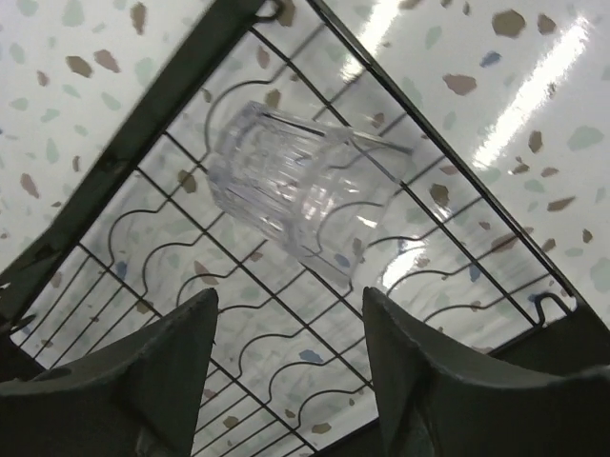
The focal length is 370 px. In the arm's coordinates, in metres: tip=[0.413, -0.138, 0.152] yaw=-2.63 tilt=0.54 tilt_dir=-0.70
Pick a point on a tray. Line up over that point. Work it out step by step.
Tray: pixel (315, 367)
Where the gripper would land: (335, 204)
Gap right in the picture ≈ -0.014 m
Gap up in the picture ≈ -0.152 m
Picture right, in the arm's axes = (cos(yaw), sin(yaw)) = (cos(-2.63), sin(-2.63)) = (-0.872, -0.490)
Picture up, in the arm's axes = (-sin(yaw), cos(yaw)) = (0.490, -0.872)
Move = gap right × picture right + gap up × picture up = -0.014 × (-0.872, -0.490) + (-0.152) × (0.490, -0.872) = (-0.062, 0.139) m
Goal = tip + move = (0.413, -0.138) + (-0.062, 0.139) = (0.351, 0.001) m
Length of the move = √((-0.062)² + 0.139²) = 0.152 m
Lined up to begin with (within 0.02 m)? 0.152 ≥ 0.02, so no
